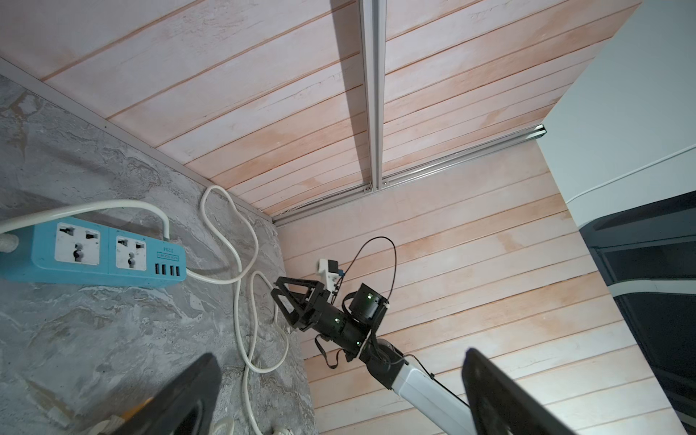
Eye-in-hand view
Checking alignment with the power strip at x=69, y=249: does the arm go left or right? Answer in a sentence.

That's left.

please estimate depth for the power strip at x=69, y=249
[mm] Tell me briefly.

Roughly 214 millimetres from the viewpoint.

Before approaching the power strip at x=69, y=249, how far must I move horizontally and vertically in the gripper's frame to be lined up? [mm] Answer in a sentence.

The gripper should go 240 millimetres to the left and 29 millimetres down.

